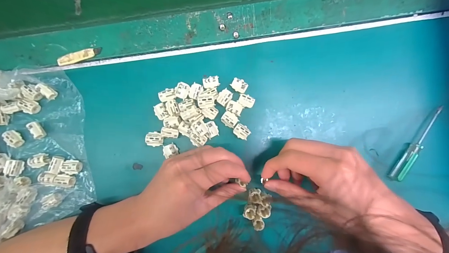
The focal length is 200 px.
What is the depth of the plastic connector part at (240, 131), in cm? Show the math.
Opposite edges: (234, 126), (248, 136)
Physical size across the view ≈ 2.3 cm
Apparent size = √((248 − 234)² + (136 − 126)²) = 17 px
Depth = focal length × physical size / apparent size = 200 × 2.3 / 17 = 27.1 cm
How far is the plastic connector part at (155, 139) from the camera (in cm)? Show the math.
Opposite edges: (144, 139), (163, 139)
Physical size across the view ≈ 2.6 cm
Apparent size = 163 − 144 = 19 px
Depth = focal length × physical size / apparent size = 200 × 2.6 / 19 = 27.4 cm
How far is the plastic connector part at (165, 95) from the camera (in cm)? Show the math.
Opposite edges: (158, 97), (174, 92)
Physical size across the view ≈ 2.4 cm
Apparent size = √((174 − 158)² + (97 − 92)²) = 17 px
Depth = focal length × physical size / apparent size = 200 × 2.4 / 17 = 28.2 cm
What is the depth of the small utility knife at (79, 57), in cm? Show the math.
Opposite edges: (56, 62), (101, 50)
Physical size across the view ≈ 6.5 cm
Apparent size = √((101 − 56)² + (62 − 50)²) = 47 px
Depth = focal length × physical size / apparent size = 200 × 6.5 / 47 = 27.7 cm
